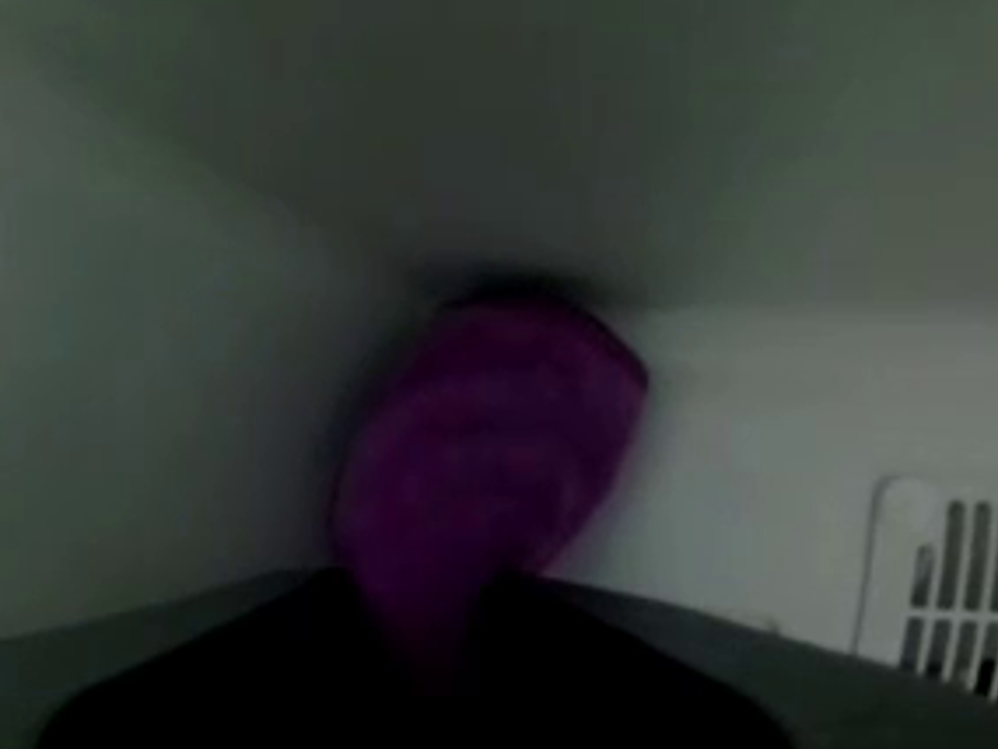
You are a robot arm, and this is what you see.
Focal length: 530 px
Measured across, the purple cloth at pixel [488, 432] comes to 2.2 inches.
From one end to the other, the purple cloth at pixel [488, 432] is roughly 3.1 inches.
